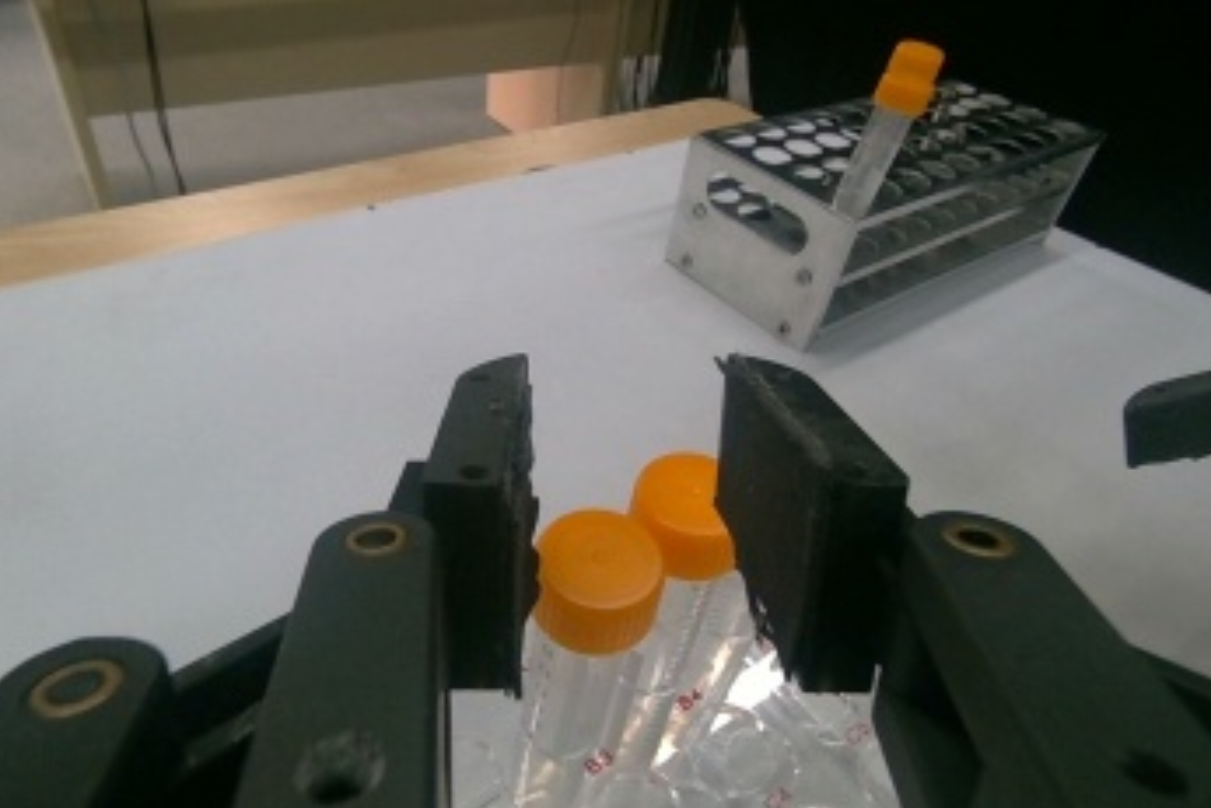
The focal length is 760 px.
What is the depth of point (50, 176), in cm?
188.2
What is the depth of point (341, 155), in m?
2.078
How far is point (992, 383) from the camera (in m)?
0.368
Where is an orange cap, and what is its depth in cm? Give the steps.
Position in the image: (596, 550)
Edge pixels: (593, 653), (606, 510)
Size in pixels = √((606 − 593)² + (653 − 510)²) = 144 px
True size ≈ 2.2 cm
Depth = focal length × true size / size in pixels = 760 × 2.2 / 144 = 11.6 cm
